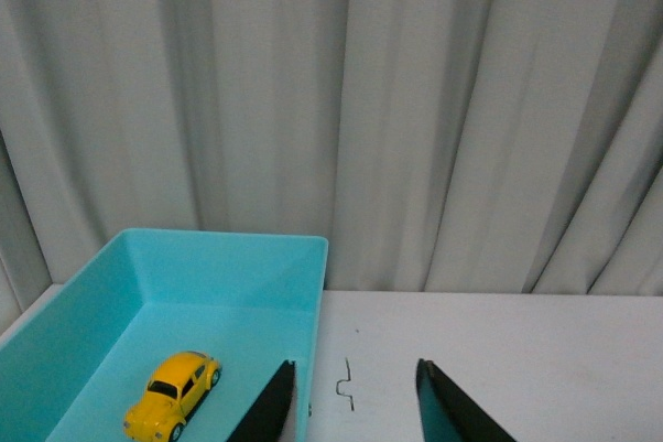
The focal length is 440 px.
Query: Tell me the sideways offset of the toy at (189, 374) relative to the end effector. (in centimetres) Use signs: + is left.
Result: +11.7
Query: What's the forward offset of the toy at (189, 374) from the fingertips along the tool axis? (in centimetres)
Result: 22.0
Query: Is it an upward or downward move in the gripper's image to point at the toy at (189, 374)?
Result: down
